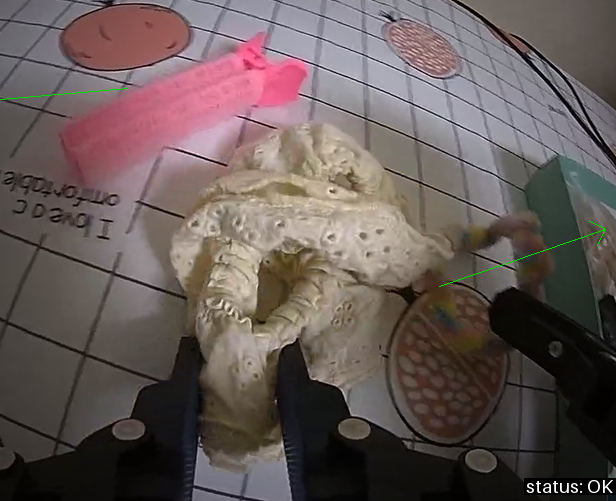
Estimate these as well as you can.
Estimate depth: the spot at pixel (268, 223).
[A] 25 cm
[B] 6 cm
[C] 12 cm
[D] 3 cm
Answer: C
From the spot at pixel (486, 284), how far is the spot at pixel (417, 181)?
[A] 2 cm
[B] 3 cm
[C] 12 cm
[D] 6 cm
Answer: D
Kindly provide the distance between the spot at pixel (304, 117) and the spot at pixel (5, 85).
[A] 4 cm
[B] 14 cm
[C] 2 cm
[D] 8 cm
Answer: B
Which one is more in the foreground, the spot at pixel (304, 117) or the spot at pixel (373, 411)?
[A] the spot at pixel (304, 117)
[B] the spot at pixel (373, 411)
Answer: B
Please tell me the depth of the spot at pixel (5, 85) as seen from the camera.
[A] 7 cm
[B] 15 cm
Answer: B
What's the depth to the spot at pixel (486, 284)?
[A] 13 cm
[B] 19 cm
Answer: B
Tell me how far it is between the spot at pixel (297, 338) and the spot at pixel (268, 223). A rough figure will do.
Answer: 3 cm
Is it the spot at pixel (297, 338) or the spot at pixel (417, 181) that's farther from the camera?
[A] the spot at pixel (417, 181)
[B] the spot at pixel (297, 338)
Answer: A
